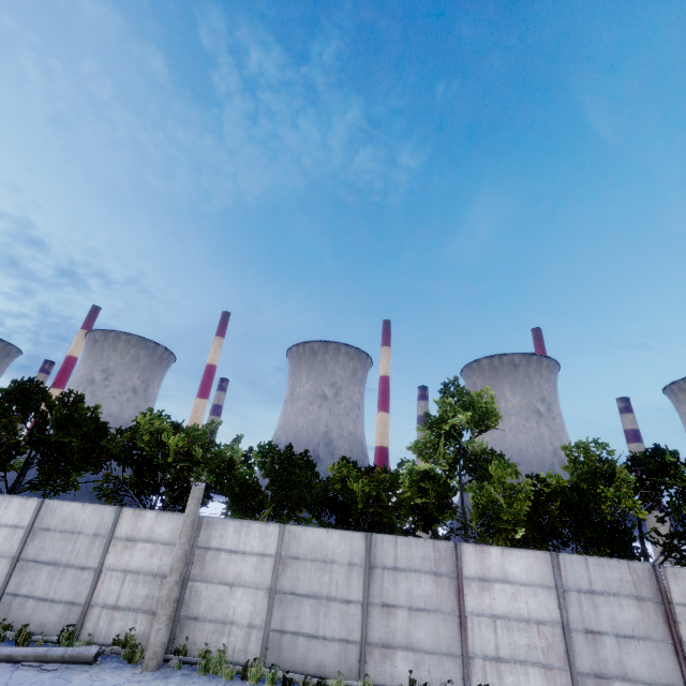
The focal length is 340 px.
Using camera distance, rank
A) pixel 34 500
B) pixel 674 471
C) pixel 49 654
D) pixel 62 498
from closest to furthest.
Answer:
pixel 49 654, pixel 34 500, pixel 674 471, pixel 62 498

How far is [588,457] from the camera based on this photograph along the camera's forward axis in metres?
16.6

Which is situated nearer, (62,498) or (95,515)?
(95,515)

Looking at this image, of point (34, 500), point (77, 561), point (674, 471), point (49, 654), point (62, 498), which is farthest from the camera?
point (62, 498)

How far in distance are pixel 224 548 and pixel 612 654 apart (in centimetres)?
1175

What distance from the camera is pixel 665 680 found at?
9.29 meters

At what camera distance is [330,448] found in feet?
250

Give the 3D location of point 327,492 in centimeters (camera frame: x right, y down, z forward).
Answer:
(-68, 651, 1492)

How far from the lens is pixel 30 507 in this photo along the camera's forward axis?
1231 centimetres

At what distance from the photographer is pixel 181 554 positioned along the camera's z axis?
10.4 m

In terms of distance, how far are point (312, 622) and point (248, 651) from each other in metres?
2.01

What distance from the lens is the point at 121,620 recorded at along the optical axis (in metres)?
10.7

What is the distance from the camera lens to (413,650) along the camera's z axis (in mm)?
9930

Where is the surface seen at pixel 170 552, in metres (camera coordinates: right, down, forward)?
(-5.73, 6.98, 11.43)

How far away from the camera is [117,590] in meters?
11.0

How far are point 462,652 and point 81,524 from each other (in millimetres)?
12979

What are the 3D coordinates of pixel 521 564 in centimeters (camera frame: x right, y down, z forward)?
(559, 694, 1075)

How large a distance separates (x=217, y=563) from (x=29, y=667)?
4.74 metres

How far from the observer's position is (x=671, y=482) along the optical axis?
1652 centimetres

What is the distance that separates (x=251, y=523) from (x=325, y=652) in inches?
166

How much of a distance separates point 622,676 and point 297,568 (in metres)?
9.42

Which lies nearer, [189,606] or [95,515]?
[189,606]

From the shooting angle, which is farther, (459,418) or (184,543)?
(459,418)
